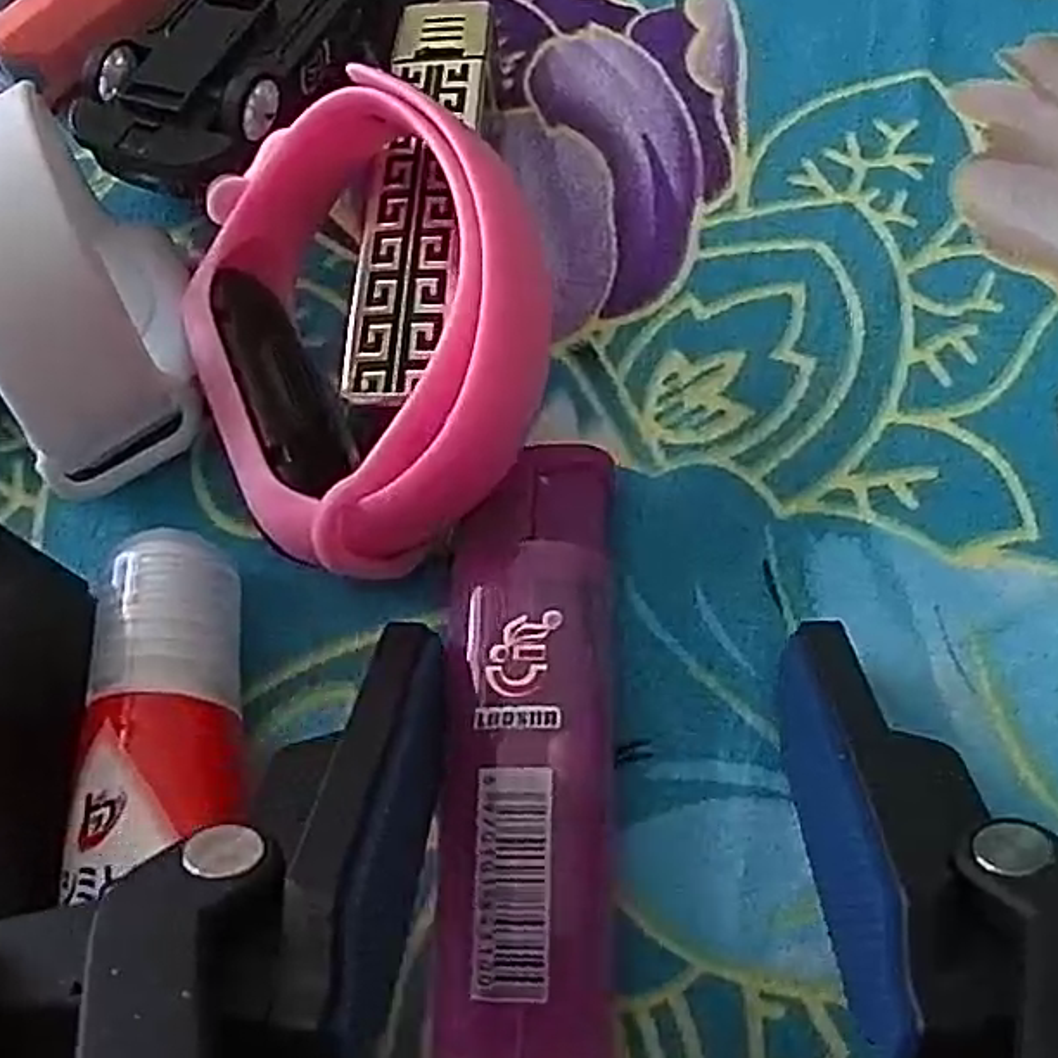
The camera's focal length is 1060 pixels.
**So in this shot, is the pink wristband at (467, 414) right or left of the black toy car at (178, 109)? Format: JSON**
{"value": "right"}

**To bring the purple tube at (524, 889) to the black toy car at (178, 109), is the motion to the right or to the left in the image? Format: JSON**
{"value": "left"}

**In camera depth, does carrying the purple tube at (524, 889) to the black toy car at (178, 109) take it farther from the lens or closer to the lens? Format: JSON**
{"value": "farther"}

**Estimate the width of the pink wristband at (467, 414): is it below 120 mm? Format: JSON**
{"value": true}

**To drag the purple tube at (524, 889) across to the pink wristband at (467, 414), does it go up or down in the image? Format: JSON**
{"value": "up"}

